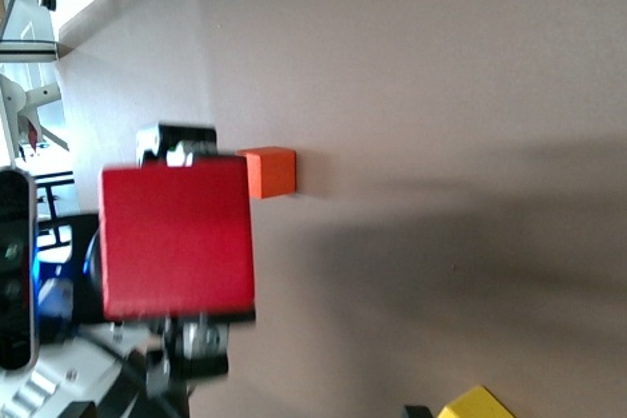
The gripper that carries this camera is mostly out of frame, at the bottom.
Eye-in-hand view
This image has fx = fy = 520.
Q1. Compute the distance from the fingertips to the red block @ <176, 242>. Measure in cm.
A1. 7.0 centimetres

